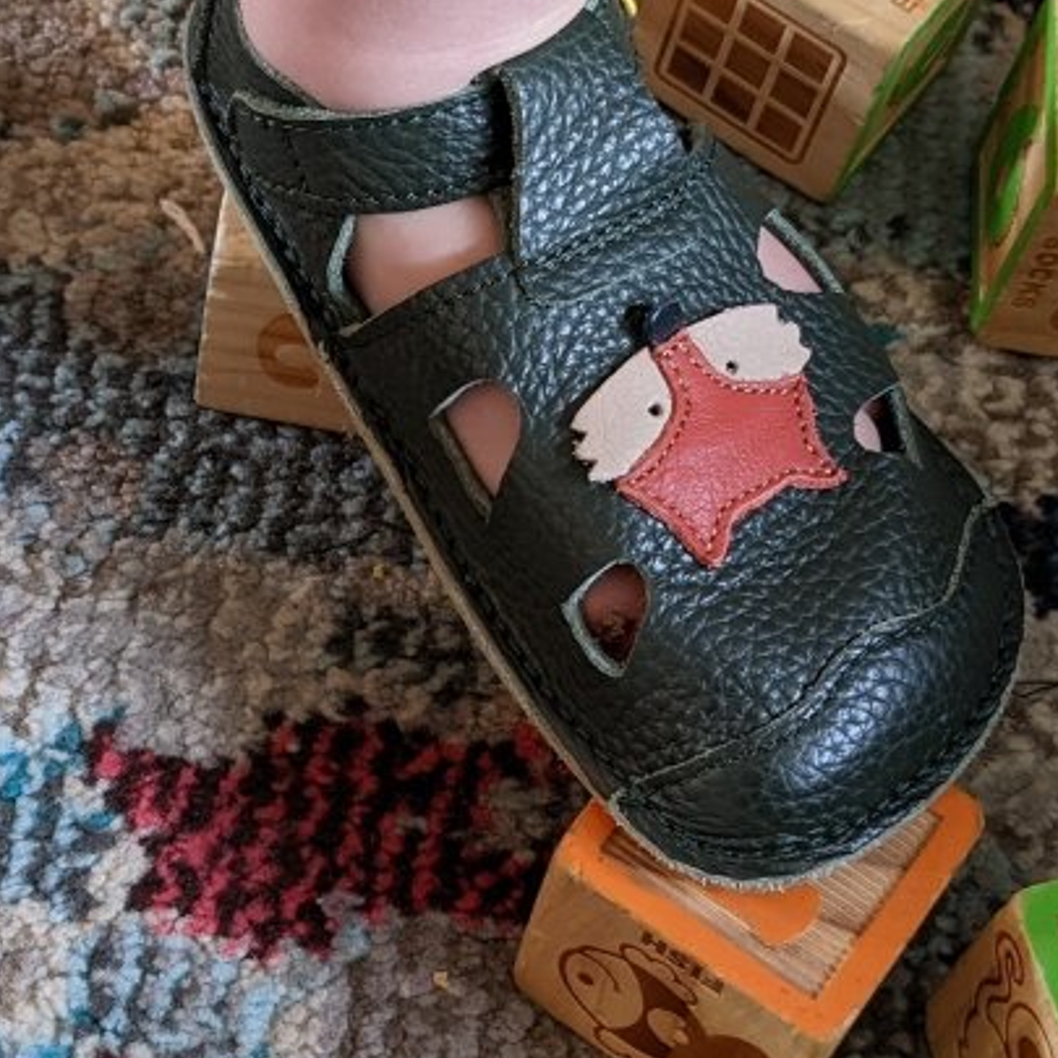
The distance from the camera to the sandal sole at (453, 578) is four hundred eight millimetres.
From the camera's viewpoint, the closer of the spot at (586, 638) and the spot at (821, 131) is the spot at (586, 638).
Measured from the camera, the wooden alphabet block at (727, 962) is three hundred seventy-six millimetres away.
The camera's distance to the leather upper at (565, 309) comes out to three hundred ninety-three millimetres.
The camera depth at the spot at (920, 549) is three hundred ninety-four millimetres.
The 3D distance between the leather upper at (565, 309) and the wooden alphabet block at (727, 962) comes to seventy-six millimetres.
